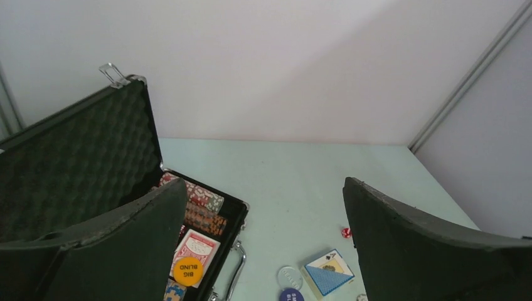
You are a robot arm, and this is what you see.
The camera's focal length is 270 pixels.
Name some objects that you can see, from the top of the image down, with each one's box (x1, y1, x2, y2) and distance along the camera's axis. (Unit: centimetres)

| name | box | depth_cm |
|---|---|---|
| poker chip | [184, 202, 227, 236] | 51.4 |
| red playing card deck | [170, 230, 220, 277] | 49.0 |
| yellow big blind button | [173, 257, 203, 287] | 44.8 |
| poker chip | [277, 266, 303, 290] | 52.0 |

